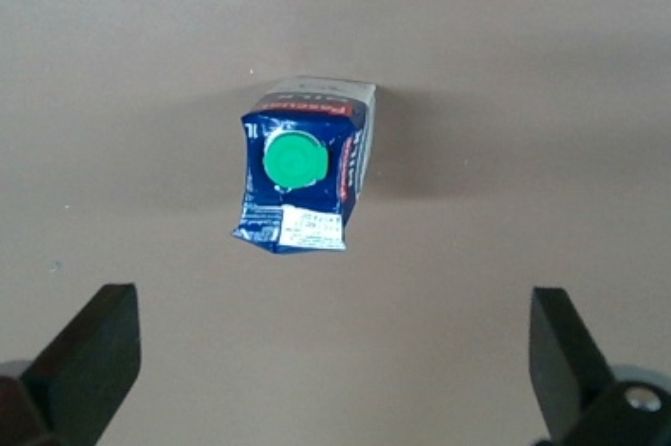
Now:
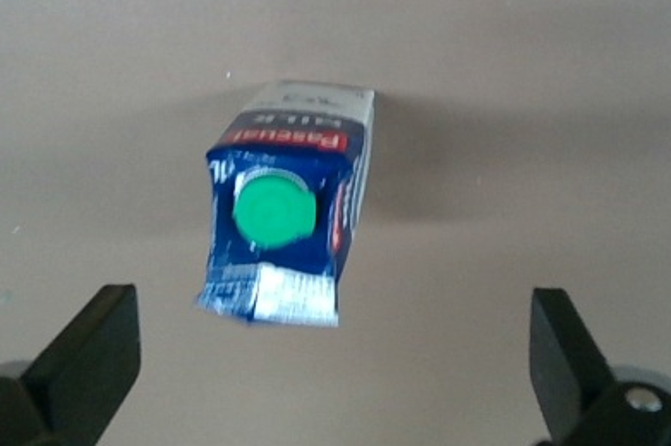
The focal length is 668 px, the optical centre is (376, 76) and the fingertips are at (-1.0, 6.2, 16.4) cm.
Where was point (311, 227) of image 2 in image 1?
[324, 173]
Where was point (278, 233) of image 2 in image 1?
[298, 178]
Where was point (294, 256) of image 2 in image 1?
[310, 199]
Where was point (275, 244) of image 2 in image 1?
[295, 187]
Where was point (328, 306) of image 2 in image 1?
[338, 238]
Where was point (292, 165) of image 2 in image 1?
[308, 127]
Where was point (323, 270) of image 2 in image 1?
[333, 208]
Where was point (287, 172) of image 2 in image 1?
[304, 132]
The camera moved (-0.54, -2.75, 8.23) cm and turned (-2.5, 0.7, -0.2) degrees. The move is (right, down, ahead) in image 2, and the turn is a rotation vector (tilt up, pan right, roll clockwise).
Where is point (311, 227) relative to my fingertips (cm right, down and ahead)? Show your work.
Match in image 1: (324, 173)
Lens distortion: small
Without the rotation = (324, 173) rotated by (2.5, -0.7, 0.2) degrees = (316, 143)
Shift in y = 143 − 227 = -84 px
Pixels from centre = 143 − 76 = 67 px
Depth = (focal length × move down − pixels from centre × move ahead) ÷ shift = (668 × (-2.75) − 67 × 8.23) ÷ (-84) = (-1837 − 551.41) ÷ (-84) = -2388.41 ÷ (-84) = 28.4 cm
Right of the camera = (x − centre x) × depth ÷ focal length = (311 − 376) × 28.4 ÷ 668 = -2.8 cm
Down from the camera = (y − centre y) × depth ÷ focal length = (227 − 76) × 28.4 ÷ 668 = 6.4 cm
From the fingertips = (right, down, depth) − fingertips = (-2.8, 6.4, 28.4) − (-1.0, 6.2, 16.4) = (-1.8, 0.2, 12.0) cm
If I closed now, would that point be between the fingertips? no
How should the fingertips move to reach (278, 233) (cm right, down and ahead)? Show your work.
Match in image 1: (298, 178)
Lens distortion: small
Without the rotation = (298, 178) rotated by (2.5, -0.7, 0.2) degrees = (290, 148)
Shift in y = 148 − 233 = -85 px
Pixels from centre = 148 − 76 = 72 px
Depth = (focal length × move down − pixels from centre × move ahead) ÷ shift = (668 × (-2.75) − 72 × 8.23) ÷ (-85) = (-1837 − 592.56) ÷ (-85) = -2429.56 ÷ (-85) = 28.6 cm
Right of the camera = (x − centre x) × depth ÷ focal length = (278 − 376) × 28.6 ÷ 668 = -4.2 cm
Down from the camera = (y − centre y) × depth ÷ focal length = (233 − 76) × 28.6 ÷ 668 = 6.7 cm
From the fingertips = (right, down, depth) − fingertips = (-4.2, 6.7, 28.6) − (-1.0, 6.2, 16.4) = (-3.2, 0.5, 12.2) cm
If I closed now, would that point be between the fingertips? no
